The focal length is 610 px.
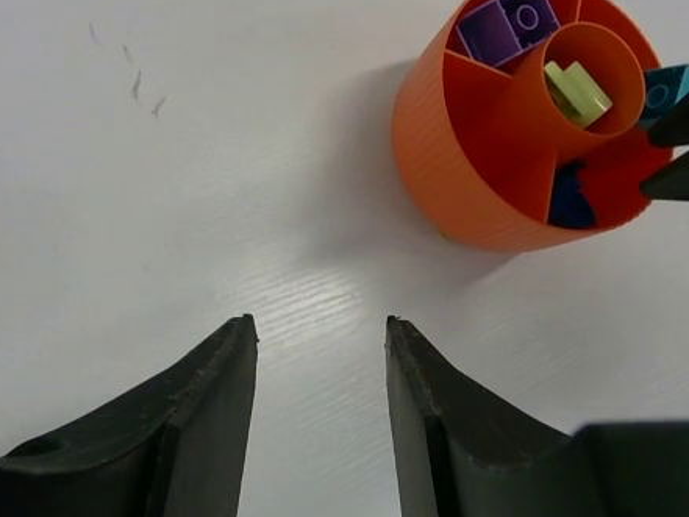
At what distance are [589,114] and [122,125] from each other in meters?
0.262

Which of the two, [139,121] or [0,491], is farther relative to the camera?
[139,121]

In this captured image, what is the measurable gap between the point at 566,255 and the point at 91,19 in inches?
13.31

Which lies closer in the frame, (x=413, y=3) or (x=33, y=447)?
(x=33, y=447)

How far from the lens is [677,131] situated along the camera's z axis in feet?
0.962

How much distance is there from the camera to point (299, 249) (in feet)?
1.209

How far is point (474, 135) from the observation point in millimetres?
360

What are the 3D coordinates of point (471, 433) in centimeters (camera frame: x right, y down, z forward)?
(1.6, 2.2, 7.7)

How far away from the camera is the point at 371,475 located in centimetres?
35.7

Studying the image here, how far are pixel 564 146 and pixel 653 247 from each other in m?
0.179

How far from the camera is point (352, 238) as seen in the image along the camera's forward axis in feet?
1.245

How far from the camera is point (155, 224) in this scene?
1.138ft

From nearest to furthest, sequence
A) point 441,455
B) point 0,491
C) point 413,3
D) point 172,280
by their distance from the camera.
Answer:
point 0,491 → point 441,455 → point 172,280 → point 413,3

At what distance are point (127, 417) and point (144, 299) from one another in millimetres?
265

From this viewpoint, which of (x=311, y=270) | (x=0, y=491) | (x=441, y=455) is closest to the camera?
(x=0, y=491)

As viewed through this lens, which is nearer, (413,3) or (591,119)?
(591,119)

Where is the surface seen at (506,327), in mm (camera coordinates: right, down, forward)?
(106, 45, 399)

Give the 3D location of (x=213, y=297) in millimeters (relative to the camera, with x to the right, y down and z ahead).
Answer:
(-75, 22, 349)

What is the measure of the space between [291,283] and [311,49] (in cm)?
15.3

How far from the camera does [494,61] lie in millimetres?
323

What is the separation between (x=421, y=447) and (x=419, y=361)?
0.109ft

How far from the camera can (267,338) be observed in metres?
0.354

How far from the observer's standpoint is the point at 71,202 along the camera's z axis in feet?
1.103
